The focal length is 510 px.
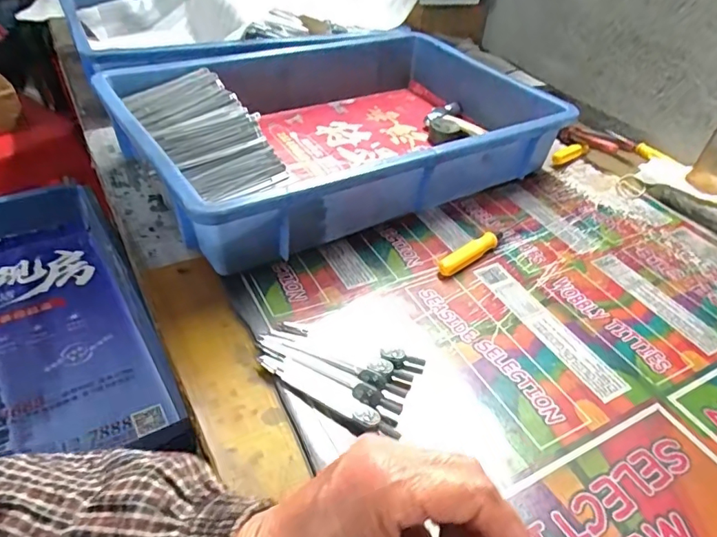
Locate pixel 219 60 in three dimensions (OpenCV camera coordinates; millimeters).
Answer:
(-155, -231, 579)

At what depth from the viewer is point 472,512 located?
0.621ft

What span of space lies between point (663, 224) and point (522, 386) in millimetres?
300

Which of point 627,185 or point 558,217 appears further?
point 627,185

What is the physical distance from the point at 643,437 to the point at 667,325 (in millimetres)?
127

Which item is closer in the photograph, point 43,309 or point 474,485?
point 474,485

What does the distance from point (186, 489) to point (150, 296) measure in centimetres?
22.0

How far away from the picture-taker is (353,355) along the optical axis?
1.170 ft

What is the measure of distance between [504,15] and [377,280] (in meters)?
0.560

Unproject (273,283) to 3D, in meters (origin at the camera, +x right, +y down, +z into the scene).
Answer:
(-0.070, 0.013, 0.424)

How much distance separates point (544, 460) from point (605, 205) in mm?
339

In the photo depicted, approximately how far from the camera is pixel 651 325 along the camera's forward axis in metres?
0.419

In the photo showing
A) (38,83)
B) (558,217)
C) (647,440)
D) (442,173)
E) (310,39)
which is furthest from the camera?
(38,83)

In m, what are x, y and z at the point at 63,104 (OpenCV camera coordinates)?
(-0.781, -0.434, 1.379)

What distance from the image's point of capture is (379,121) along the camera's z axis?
655 millimetres

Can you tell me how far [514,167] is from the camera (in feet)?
1.791

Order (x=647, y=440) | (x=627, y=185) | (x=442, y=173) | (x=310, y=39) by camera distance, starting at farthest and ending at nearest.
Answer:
1. (x=310, y=39)
2. (x=627, y=185)
3. (x=442, y=173)
4. (x=647, y=440)

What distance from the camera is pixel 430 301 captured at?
1.384 ft

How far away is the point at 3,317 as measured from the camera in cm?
58.8

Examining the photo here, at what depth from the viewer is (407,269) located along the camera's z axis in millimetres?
450

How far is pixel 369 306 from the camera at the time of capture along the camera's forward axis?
40.6cm

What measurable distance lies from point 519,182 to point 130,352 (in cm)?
47.0

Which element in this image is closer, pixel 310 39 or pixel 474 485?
pixel 474 485
